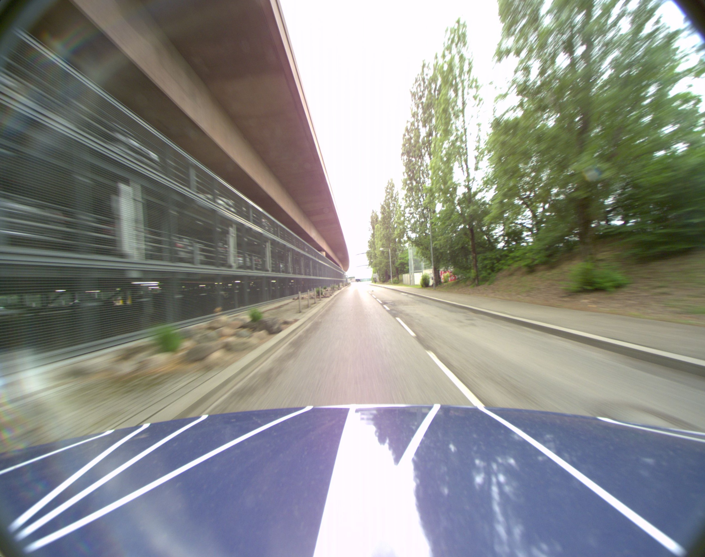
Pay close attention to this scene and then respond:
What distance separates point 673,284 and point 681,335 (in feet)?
15.4

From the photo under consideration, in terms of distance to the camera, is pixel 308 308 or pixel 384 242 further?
pixel 384 242

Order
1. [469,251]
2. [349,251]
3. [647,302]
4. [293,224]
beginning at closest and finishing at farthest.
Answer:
[647,302]
[469,251]
[293,224]
[349,251]

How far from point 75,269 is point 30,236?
80 centimetres

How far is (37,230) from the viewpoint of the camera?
14.4 ft

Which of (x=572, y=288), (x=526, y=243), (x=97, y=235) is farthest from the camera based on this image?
(x=526, y=243)

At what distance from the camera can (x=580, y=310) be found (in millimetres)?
9251

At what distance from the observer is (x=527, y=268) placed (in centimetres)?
1653

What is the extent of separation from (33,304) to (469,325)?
10415 millimetres

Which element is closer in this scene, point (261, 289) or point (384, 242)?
point (261, 289)

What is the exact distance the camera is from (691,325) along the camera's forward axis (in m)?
6.63

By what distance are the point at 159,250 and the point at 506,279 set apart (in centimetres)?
2094

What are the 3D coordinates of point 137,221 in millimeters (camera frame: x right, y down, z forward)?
(-5702, -1563, 6519)

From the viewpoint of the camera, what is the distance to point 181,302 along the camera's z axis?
783cm

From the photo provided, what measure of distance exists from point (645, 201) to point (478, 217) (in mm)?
10393

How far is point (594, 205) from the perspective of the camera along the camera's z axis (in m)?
10.2

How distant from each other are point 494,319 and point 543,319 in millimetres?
1420

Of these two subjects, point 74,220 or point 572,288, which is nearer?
point 74,220

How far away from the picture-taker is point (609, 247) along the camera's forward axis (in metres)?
11.7

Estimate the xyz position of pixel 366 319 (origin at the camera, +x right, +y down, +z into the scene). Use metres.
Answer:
(0.53, 1.59, 10.30)

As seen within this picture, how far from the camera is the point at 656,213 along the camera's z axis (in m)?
11.0

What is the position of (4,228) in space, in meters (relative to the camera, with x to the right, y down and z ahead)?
(-5.62, -0.86, 3.98)

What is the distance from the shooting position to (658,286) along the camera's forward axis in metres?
8.90
